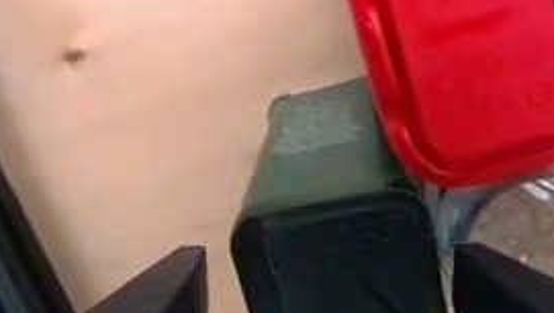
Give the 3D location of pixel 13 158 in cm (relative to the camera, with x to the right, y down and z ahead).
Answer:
(-7.8, 0.1, 19.3)

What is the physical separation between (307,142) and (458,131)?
0.143 ft

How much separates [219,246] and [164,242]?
1.7cm

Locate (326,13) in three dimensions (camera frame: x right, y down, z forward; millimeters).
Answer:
(13, -37, 171)

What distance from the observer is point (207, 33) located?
0.576 feet

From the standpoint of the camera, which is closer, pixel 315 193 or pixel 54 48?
pixel 315 193

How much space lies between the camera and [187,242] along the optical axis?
0.197 meters

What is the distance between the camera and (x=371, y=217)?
10.0cm

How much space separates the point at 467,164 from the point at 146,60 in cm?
10.6

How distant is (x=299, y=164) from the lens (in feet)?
0.404

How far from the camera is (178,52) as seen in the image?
17.8cm

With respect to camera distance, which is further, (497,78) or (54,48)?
(54,48)

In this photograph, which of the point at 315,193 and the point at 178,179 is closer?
the point at 315,193

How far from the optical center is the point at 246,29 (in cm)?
17.4

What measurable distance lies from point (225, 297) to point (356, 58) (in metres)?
0.082

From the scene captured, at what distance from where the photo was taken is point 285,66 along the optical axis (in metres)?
0.176

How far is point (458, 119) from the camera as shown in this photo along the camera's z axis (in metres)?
0.096

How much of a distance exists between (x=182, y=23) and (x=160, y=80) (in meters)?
0.017

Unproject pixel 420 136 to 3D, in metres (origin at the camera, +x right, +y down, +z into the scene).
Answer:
(0.021, -0.003, 0.100)

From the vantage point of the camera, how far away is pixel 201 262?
10.0 cm
